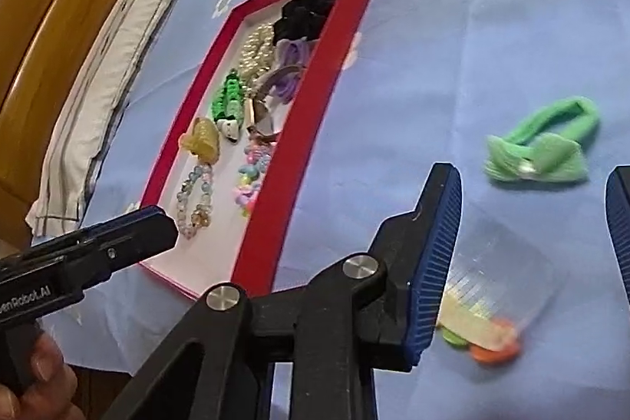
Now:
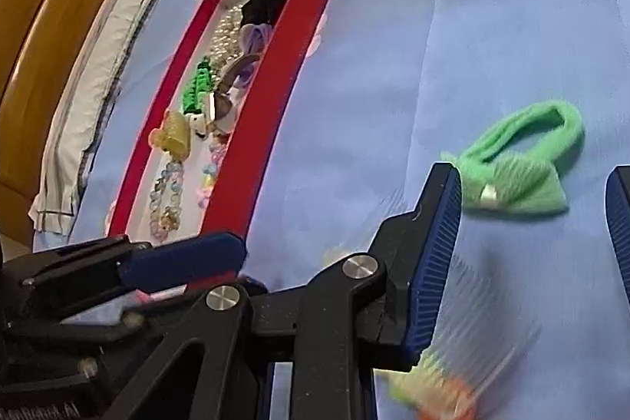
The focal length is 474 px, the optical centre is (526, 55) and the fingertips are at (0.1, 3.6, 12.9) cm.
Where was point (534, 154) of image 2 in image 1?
[563, 134]
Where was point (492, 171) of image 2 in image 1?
[528, 149]
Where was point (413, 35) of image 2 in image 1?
[446, 51]
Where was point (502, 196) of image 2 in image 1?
[537, 168]
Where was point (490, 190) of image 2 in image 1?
[526, 164]
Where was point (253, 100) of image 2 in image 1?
[297, 107]
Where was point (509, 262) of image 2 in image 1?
[541, 223]
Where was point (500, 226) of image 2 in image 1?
[533, 195]
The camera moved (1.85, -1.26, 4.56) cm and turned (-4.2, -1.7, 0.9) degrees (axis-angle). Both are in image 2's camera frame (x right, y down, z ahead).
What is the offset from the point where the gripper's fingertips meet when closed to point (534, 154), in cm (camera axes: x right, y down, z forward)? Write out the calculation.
Match in image 1: (563, 134)
Lens distortion: small
Corrected for the turn = (563, 134) rotated by (4.2, 1.7, -0.9) degrees = (578, 98)
Parallax in y = 98 - 154 = -56 px
Pixels from centre = 98 - 55 = 43 px
Depth = (focal length · move down - pixels from centre · move ahead) / parallax = (474 · (-1.26) - 43 · 4.56) / (-56) = (-597.24 - 196.08) / (-56) = -793.32 / (-56) = 14.2 cm
Right of the camera = (x - centre x) · depth / focal length = (534 - 526) · 14.2 / 474 = 0.2 cm
Down from the camera = (y - centre y) · depth / focal length = (154 - 55) · 14.2 / 474 = 3.0 cm
From the fingertips = (right, down, depth) - fingertips = (0.2, 3.0, 14.2) - (0.1, 3.6, 12.9) = (0.1, -0.6, 1.3) cm
Is that point where the fingertips would close? maybe
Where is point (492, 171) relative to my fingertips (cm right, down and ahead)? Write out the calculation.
Match in image 1: (528, 149)
Lens distortion: small
Corrected for the turn = (528, 149) rotated by (4.2, 1.7, -0.9) degrees = (543, 113)
Parallax in y = 113 - 171 = -58 px
Pixels from centre = 113 - 55 = 58 px
Depth = (focal length · move down - pixels from centre · move ahead) / parallax = (474 · (-1.26) - 58 · 4.56) / (-58) = (-597.24 - 264.48) / (-58) = -861.72 / (-58) = 14.9 cm
Right of the camera = (x - centre x) · depth / focal length = (492 - 526) · 14.9 / 474 = -1.1 cm
Down from the camera = (y - centre y) · depth / focal length = (171 - 55) · 14.9 / 474 = 3.6 cm
From the fingertips = (right, down, depth) - fingertips = (-1.1, 3.6, 14.9) - (0.1, 3.6, 12.9) = (-1.2, 0.0, 2.0) cm
Is that point where the fingertips would close? no
